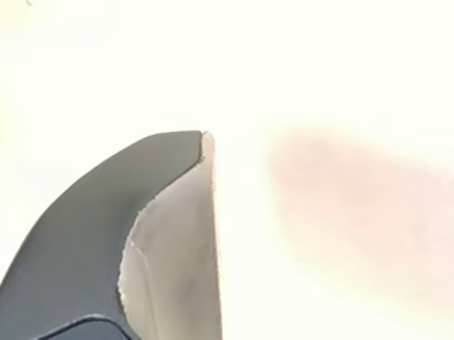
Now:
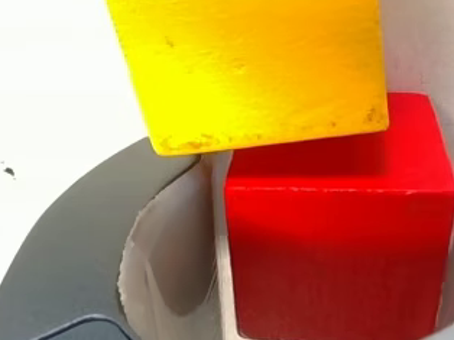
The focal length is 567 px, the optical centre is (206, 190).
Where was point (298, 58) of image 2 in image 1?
out of view
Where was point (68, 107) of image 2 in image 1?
out of view
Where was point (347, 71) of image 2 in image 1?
out of view
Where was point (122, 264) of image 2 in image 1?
moved
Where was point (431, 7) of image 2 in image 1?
out of view
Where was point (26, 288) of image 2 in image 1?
on the gripper
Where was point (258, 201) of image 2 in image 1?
out of view
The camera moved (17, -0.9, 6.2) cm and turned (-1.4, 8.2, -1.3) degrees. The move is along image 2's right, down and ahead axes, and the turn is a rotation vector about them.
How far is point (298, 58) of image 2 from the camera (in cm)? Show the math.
Match in image 1: out of view, so can't triangulate
Estimated depth ≈ 8.7 cm
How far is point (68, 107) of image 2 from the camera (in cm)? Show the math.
Match in image 1: out of view, so can't triangulate
Estimated depth ≈ 14.7 cm
